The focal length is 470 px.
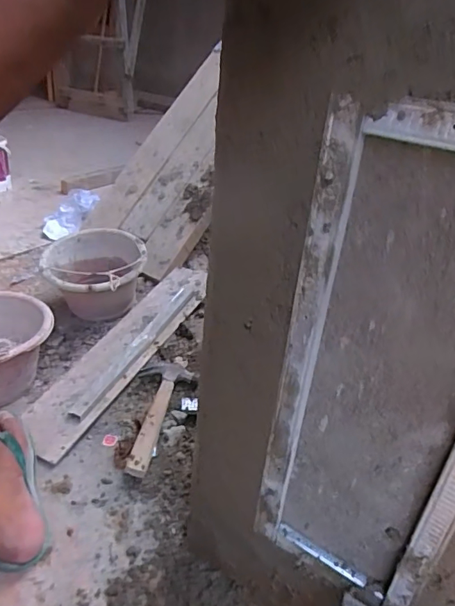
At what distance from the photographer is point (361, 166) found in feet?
1.242

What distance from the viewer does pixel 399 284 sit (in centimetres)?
40.0

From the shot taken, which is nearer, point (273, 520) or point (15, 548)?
point (273, 520)

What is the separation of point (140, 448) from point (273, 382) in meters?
0.400

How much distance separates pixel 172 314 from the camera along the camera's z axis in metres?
1.119

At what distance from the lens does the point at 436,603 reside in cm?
49.2

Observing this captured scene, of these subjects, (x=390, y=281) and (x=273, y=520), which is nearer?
(x=390, y=281)

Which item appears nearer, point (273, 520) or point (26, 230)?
point (273, 520)

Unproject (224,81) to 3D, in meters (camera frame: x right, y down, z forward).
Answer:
(-0.002, -0.191, 0.404)

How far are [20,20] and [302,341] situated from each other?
1.122ft

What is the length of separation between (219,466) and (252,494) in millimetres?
54

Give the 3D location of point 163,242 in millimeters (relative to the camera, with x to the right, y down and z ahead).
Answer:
(-182, -171, 1323)

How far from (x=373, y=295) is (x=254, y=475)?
0.982ft

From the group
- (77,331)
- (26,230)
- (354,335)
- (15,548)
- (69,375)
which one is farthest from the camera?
(26,230)

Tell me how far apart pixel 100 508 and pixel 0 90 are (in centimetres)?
70.2

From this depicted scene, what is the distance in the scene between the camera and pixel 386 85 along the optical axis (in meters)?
0.335

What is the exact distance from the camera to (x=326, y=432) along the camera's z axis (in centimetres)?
51.1

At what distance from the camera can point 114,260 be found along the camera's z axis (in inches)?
47.96

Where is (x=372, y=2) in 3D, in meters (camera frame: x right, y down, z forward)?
(0.101, -0.210, 0.328)

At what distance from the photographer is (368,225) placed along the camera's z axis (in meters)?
0.398

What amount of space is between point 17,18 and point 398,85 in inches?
9.67

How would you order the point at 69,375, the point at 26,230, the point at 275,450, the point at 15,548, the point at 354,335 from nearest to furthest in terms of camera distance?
the point at 354,335
the point at 275,450
the point at 15,548
the point at 69,375
the point at 26,230

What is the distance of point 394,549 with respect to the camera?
51.3cm
